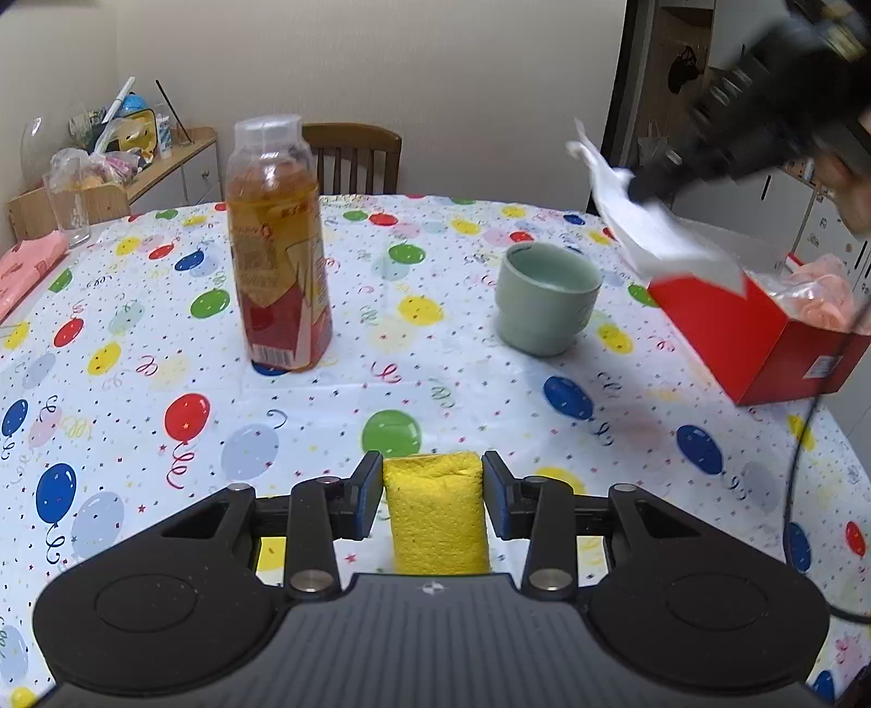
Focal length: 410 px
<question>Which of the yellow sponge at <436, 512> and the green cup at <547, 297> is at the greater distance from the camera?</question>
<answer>the green cup</answer>
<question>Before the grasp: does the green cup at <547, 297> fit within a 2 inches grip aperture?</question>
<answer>no</answer>
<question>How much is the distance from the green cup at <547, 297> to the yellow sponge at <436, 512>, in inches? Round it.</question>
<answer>8 inches</answer>
